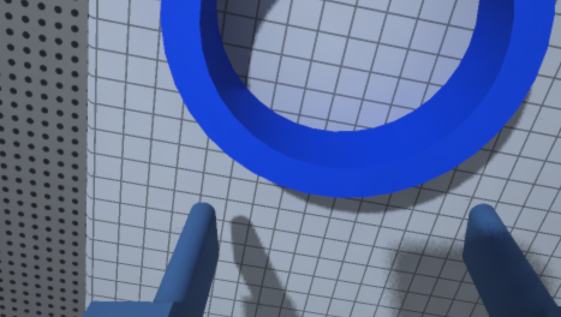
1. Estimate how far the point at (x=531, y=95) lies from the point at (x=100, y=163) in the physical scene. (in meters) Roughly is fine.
0.14
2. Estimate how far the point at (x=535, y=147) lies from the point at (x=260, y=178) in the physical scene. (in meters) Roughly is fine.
0.09
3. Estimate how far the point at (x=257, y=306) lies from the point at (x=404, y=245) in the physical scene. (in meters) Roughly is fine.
0.06
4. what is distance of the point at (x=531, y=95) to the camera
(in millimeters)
140
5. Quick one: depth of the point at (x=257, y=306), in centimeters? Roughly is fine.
19
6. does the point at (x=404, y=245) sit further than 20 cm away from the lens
no
